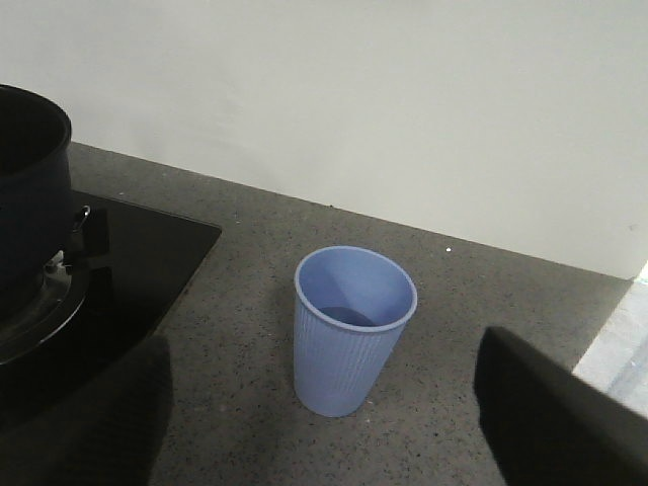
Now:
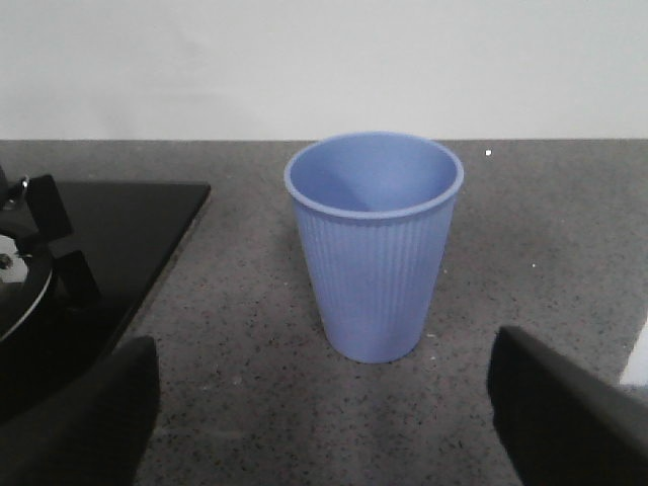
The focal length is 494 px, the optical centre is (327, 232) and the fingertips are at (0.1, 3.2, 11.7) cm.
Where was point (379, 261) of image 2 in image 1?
[347, 355]
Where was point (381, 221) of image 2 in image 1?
[354, 331]
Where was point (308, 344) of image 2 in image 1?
[279, 390]
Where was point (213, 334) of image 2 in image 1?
[209, 366]
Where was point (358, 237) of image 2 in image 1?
[337, 338]
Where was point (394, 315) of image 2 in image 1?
[348, 387]
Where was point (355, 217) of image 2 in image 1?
[338, 325]
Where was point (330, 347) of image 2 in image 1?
[295, 396]
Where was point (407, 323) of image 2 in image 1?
[355, 395]
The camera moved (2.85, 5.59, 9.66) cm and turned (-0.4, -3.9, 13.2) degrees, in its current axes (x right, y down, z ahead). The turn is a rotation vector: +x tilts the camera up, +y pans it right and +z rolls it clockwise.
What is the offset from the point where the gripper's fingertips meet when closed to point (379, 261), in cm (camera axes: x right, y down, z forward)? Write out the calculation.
Same point in image 1: (347, 355)
Lens distortion: small
Corrected for the turn = (347, 355) rotated by (0.4, 3.9, -13.2) degrees = (408, 340)
Shift in y = 340 − 261 = 79 px
Pixels from centre = 340 − 232 = 108 px
Depth = (focal length × move down − pixels from centre × move ahead) ÷ shift = (494 × 5.59 − 108 × 9.66) ÷ 79 = (2761.46 − 1043.28) ÷ 79 = 1718.18 ÷ 79 = 21.7 cm
Right of the camera = (x − centre x) × depth ÷ focal length = (379 − 327) × 21.7 ÷ 494 = 2.3 cm
Down from the camera = (y − centre y) × depth ÷ focal length = (261 − 232) × 21.7 ÷ 494 = 1.3 cm
Offset = (right, down, depth) − fingertips = (2.3, 1.3, 21.7) − (0.1, 3.2, 11.7) = (2.2, -1.9, 10.0) cm
Between the fingers? no
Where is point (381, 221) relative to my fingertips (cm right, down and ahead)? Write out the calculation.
Same point in image 1: (354, 331)
Lens distortion: small
Corrected for the turn = (354, 331) rotated by (0.4, 3.9, -13.2) degrees = (409, 315)
Shift in y = 315 − 221 = 94 px
Pixels from centre = 315 − 232 = 83 px
Depth = (focal length × move down − pixels from centre × move ahead) ÷ shift = (494 × 5.59 − 83 × 9.66) ÷ 94 = (2761.46 − 801.78) ÷ 94 = 1959.68 ÷ 94 = 20.8 cm
Right of the camera = (x − centre x) × depth ÷ focal length = (381 − 327) × 20.8 ÷ 494 = 2.3 cm
Down from the camera = (y − centre y) × depth ÷ focal length = (221 − 232) × 20.8 ÷ 494 = -0.5 cm
Offset = (right, down, depth) − fingertips = (2.3, -0.5, 20.8) − (0.1, 3.2, 11.7) = (2.2, -3.7, 9.1) cm
Between the fingers? no
